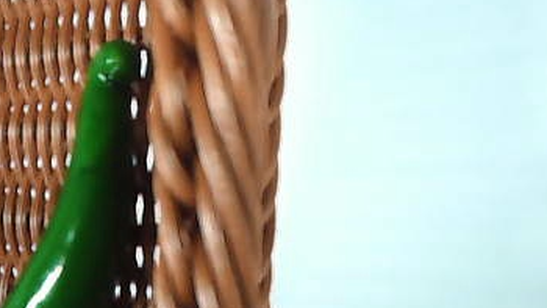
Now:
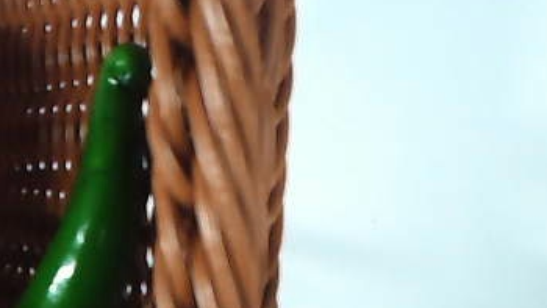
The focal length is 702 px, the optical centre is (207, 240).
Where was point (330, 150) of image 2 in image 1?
out of view
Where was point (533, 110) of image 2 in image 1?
hidden
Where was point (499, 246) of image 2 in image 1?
out of view
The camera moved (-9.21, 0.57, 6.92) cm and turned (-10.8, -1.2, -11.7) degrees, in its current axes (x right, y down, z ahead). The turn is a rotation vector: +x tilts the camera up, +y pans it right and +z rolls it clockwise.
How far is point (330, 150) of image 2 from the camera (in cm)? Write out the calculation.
In image 1: out of view, so can't triangulate
Depth ≈ 30.3 cm
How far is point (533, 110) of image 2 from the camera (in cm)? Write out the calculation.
In image 1: hidden, so can't triangulate
Depth ≈ 26.3 cm
